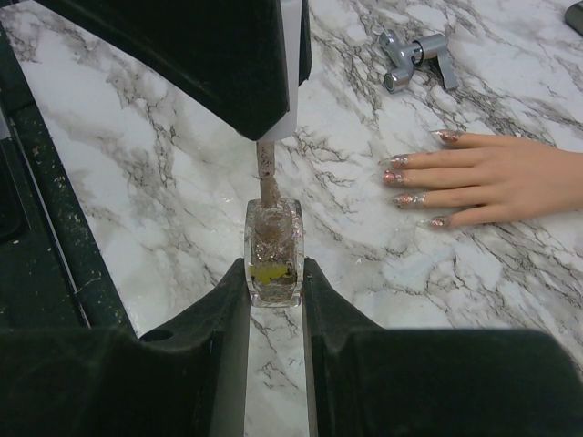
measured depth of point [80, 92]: 36.4 centimeters
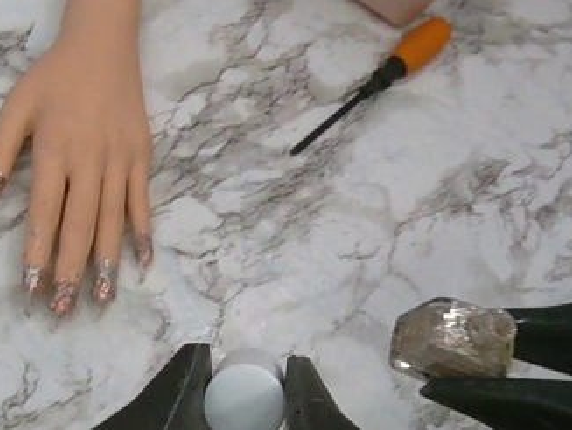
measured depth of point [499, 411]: 24.1 centimeters
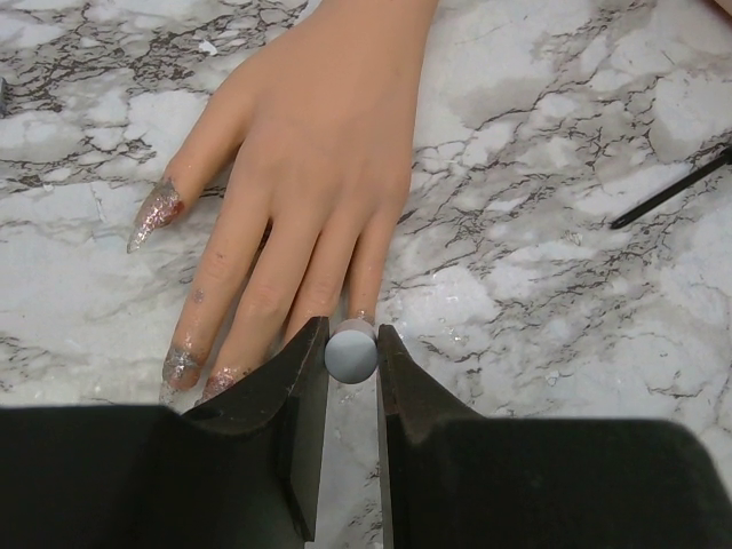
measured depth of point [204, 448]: 5.2 centimeters
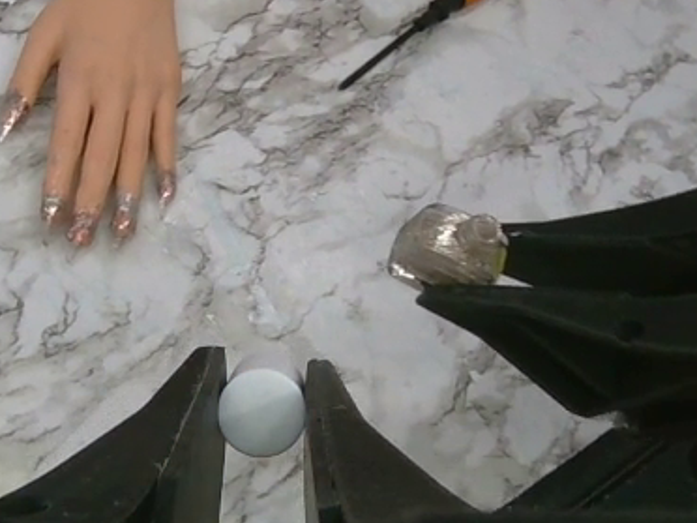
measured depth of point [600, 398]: 27.4 centimeters
